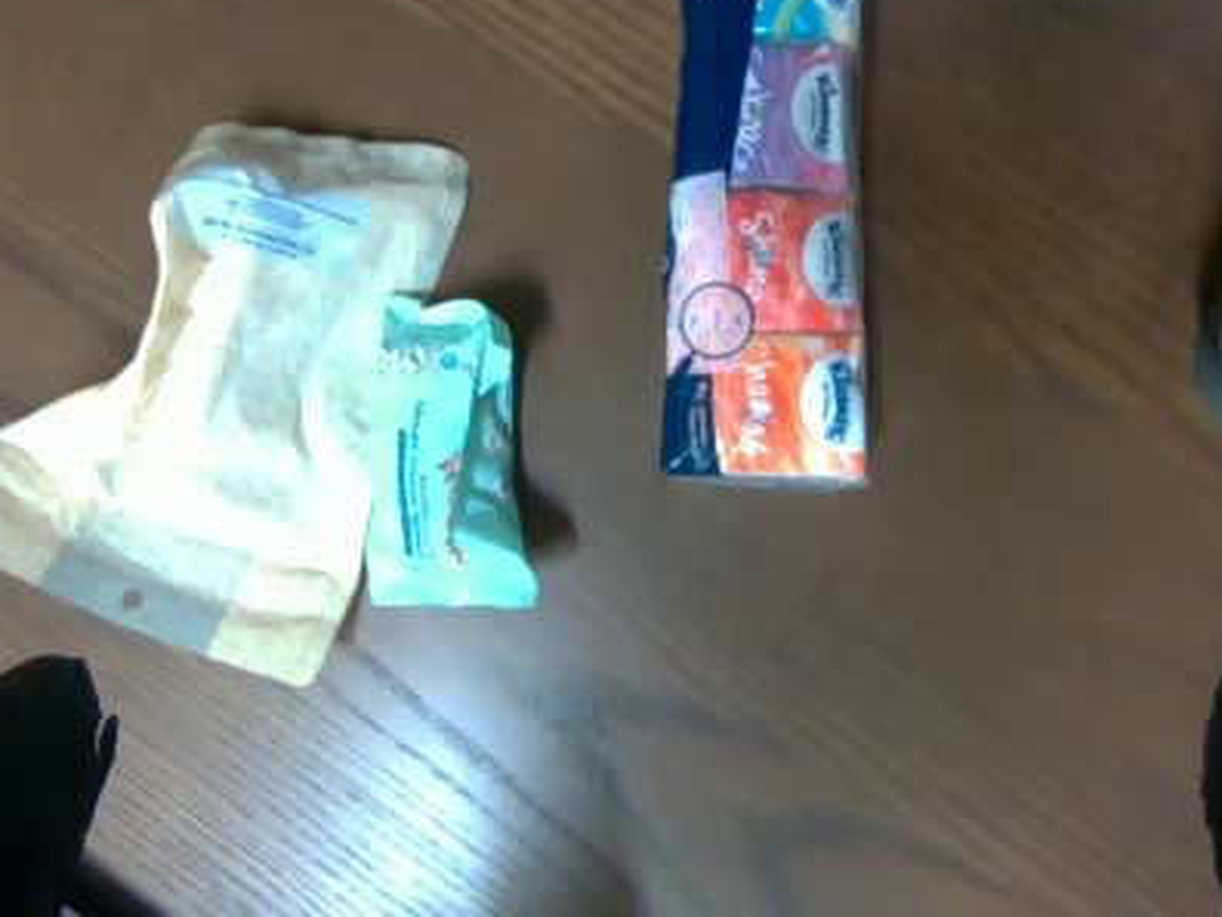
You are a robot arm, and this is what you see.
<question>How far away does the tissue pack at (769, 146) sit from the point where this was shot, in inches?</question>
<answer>14.5 in.</answer>
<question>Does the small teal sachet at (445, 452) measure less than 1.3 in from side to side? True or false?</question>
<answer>False.</answer>
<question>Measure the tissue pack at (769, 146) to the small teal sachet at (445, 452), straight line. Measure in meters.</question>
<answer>0.166 m.</answer>
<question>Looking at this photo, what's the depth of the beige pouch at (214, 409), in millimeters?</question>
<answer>395 mm.</answer>
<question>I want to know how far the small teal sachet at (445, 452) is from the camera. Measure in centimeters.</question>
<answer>38.2 cm.</answer>
